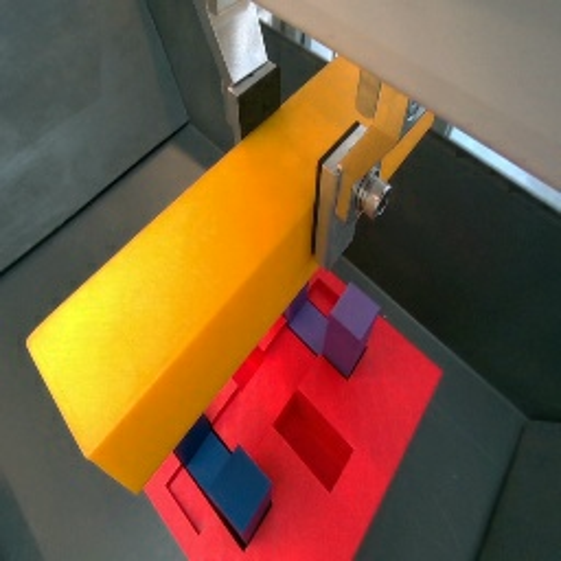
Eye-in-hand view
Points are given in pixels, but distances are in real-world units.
[INFO] the point at (167, 150) → the point at (167, 491) length: 382 mm
[INFO] red board position in the image: (362, 417)
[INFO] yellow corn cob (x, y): not in frame
[INFO] dist the point at (432, 134) to the point at (104, 213): 409 mm
